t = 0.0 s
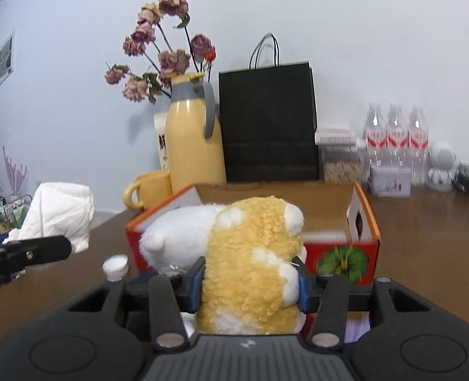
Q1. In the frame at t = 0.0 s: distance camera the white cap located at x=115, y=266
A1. 0.356 m

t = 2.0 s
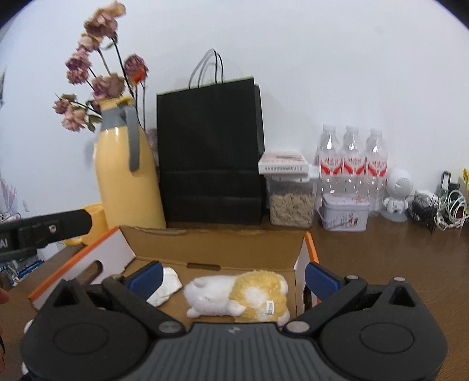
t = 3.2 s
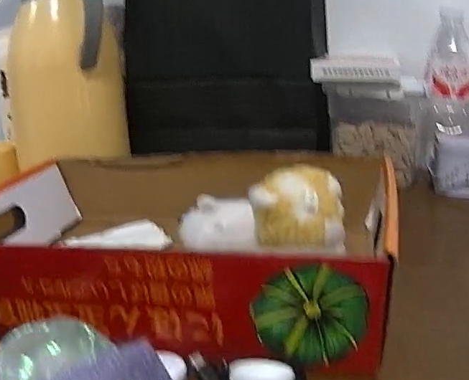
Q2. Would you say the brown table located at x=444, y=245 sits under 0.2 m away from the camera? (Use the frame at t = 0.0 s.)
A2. no

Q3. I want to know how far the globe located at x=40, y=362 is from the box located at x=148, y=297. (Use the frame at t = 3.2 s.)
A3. 0.086 m

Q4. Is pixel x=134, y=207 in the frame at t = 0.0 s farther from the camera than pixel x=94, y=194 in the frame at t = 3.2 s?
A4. yes

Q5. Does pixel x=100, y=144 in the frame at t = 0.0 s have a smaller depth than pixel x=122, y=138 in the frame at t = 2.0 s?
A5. no

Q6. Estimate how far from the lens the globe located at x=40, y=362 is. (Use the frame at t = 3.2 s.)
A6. 0.200 m

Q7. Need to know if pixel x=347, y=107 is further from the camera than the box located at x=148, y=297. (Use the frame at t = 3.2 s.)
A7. yes

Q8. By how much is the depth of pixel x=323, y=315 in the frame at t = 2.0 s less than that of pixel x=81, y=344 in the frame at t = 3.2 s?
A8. 0.155 m

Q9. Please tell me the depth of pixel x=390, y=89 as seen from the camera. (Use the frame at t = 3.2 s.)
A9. 0.564 m

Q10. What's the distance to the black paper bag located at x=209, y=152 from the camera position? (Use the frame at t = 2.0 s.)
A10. 0.477 m

